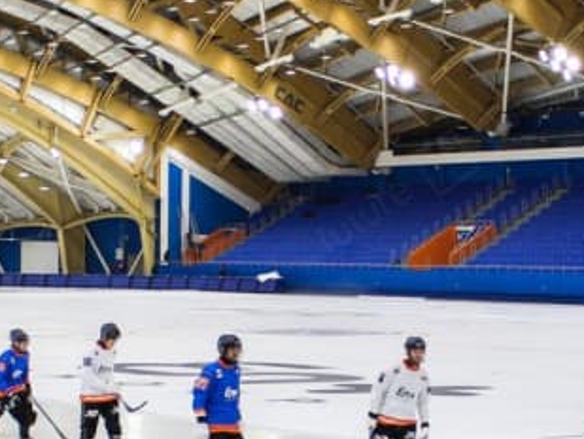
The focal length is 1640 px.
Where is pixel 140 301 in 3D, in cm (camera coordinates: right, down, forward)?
(-603, 328, 6500)

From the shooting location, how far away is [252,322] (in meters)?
47.1

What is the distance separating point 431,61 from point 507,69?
4.08 metres

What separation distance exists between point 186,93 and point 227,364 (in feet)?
215

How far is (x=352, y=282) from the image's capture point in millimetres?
74765

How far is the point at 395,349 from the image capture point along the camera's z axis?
34.7 metres

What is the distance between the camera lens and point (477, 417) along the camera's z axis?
70.0ft

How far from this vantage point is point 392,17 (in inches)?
2451

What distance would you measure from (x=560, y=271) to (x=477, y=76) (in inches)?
472

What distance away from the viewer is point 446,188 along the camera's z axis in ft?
262

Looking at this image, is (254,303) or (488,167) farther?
(488,167)

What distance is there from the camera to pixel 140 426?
20.1 metres

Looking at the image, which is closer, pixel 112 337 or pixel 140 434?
pixel 112 337

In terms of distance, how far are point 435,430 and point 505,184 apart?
5856 cm

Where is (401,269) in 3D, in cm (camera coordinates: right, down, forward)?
(479, 221, 7209)

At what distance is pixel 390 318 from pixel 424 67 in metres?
22.6

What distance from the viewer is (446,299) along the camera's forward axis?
68.1m

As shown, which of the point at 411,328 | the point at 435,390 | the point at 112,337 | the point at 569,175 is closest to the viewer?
the point at 112,337

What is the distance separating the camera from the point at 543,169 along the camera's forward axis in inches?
3017

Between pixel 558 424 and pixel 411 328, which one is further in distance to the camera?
pixel 411 328

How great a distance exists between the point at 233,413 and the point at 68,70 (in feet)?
219

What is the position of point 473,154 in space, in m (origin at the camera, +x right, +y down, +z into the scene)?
(8.25, -2.95, 75.47)

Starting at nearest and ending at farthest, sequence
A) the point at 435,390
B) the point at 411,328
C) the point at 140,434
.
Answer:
the point at 140,434, the point at 435,390, the point at 411,328
